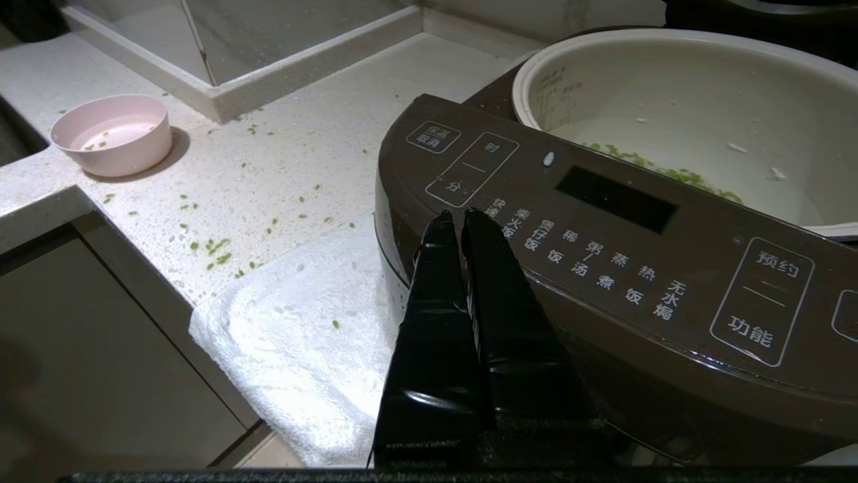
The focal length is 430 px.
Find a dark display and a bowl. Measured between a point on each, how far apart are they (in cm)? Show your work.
Dark display: pixel (585, 185), depth ≈ 17.2 cm
Bowl: pixel (111, 133), depth ≈ 53.3 cm
Gap in the image plane ≈ 47.6 cm
Depth gap = 53.3 − 17.2 = 36.1 cm
Total distance = √(gap in the image plane² + depth gap²) = √(47.6² + 36.1²) = 59.7 cm
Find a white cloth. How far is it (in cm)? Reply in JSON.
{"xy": [305, 367], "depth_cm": 32.9}
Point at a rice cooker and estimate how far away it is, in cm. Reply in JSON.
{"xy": [695, 290], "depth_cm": 14.0}
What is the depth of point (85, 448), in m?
0.72
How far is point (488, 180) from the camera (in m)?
0.18
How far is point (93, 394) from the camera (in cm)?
67.5
